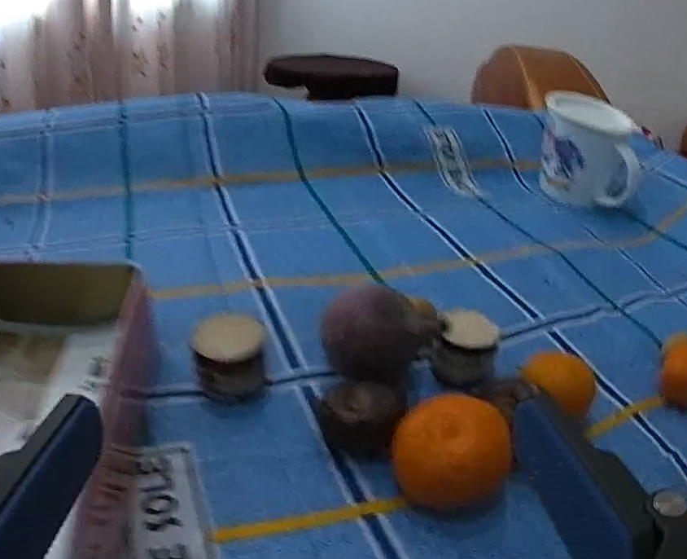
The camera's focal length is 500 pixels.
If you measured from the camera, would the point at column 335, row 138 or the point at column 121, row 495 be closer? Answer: The point at column 121, row 495
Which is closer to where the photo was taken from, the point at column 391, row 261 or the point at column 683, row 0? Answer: The point at column 391, row 261
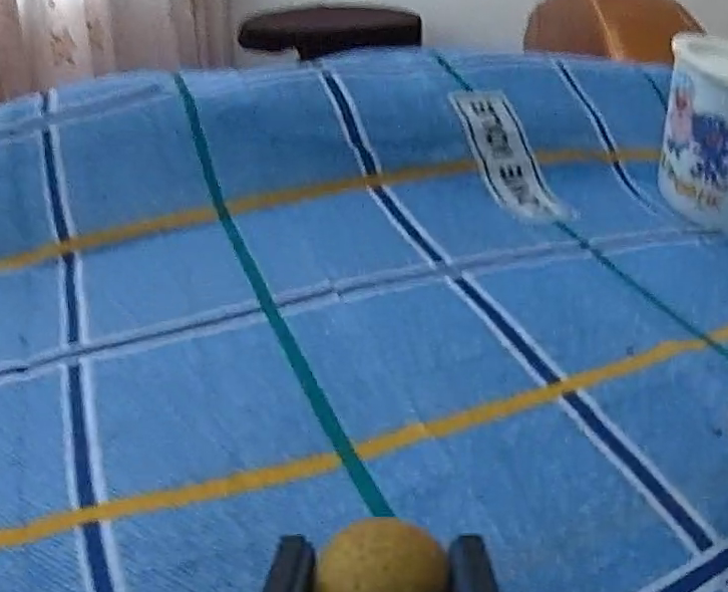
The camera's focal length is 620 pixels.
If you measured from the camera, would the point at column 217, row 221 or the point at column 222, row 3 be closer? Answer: The point at column 217, row 221
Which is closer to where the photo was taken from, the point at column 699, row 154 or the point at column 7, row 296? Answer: The point at column 7, row 296
